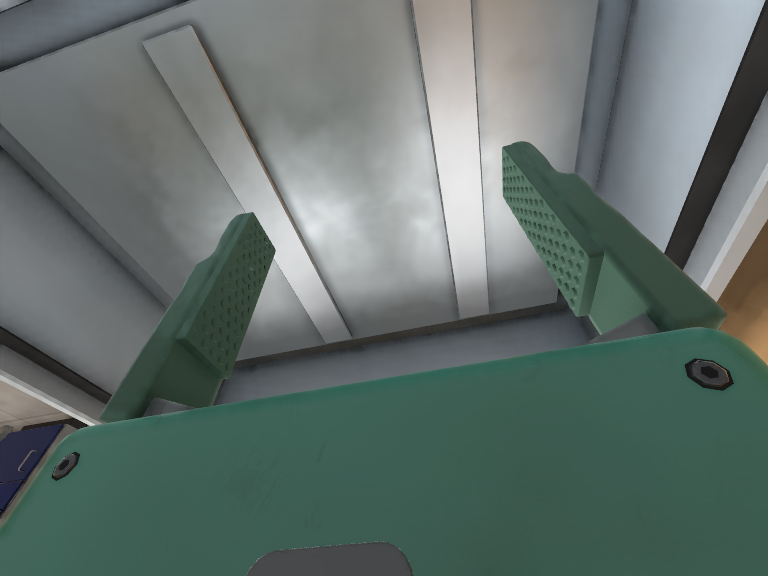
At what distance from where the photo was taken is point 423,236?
12.22 inches

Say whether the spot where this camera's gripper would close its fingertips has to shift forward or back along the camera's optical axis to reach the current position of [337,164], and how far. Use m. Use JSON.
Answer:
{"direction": "forward", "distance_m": 0.121}

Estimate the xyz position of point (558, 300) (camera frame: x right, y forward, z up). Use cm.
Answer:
(20.4, 38.6, -1.5)

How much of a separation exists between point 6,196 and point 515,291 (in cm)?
45.4

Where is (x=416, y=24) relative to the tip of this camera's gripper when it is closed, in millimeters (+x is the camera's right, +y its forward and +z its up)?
(23, 57, 123)

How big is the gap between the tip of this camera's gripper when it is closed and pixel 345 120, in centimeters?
13.3

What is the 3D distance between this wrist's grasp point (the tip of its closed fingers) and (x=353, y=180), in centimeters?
14.2

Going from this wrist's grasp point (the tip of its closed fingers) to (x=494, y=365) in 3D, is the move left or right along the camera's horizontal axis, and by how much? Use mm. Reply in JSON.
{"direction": "right", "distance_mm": 19}

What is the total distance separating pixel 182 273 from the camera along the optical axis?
13.16 inches

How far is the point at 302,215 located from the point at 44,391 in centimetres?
23.6

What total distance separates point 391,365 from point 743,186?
0.33m

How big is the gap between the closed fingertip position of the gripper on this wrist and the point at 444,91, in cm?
13.4

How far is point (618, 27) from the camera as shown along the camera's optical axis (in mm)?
215

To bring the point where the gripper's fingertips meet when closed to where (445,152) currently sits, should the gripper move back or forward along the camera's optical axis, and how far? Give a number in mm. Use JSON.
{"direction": "forward", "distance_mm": 109}

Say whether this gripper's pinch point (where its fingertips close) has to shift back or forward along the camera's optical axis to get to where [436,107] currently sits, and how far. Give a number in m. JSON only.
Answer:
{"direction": "forward", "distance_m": 0.088}

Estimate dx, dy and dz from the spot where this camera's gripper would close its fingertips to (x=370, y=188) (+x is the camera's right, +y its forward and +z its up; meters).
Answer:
(-0.008, 0.135, 0.048)

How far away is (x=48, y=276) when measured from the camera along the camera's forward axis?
0.27 m

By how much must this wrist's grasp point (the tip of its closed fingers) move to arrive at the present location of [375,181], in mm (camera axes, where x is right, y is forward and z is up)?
(-4, 131, 52)

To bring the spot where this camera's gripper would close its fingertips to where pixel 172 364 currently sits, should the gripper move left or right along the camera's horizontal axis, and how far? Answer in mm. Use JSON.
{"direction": "left", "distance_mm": 54}

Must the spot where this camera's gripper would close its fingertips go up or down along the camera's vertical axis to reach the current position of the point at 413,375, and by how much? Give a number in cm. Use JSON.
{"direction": "down", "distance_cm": 4.9}
